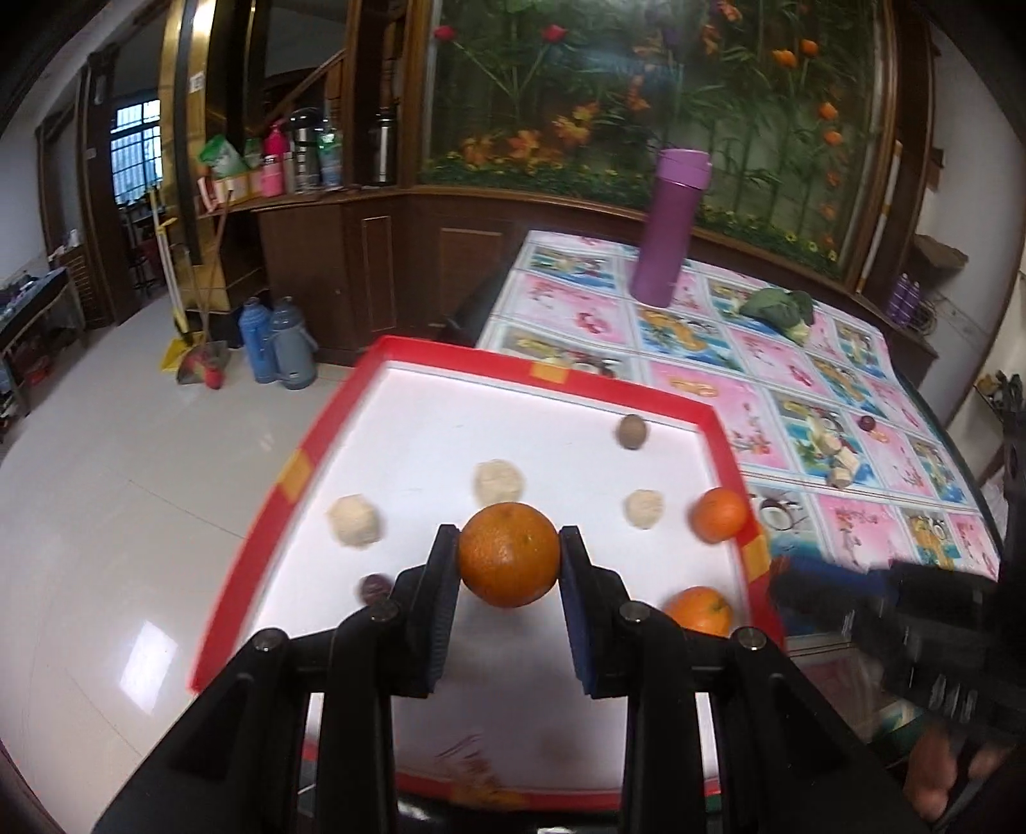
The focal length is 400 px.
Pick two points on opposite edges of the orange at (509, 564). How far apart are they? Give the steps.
True size ~ 3.2 cm
Edge pixels: (509, 502), (509, 608)
Apparent size = 608 - 502 = 106 px
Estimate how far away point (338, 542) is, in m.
0.184
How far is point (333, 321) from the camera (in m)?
1.446
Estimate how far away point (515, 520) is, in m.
0.114
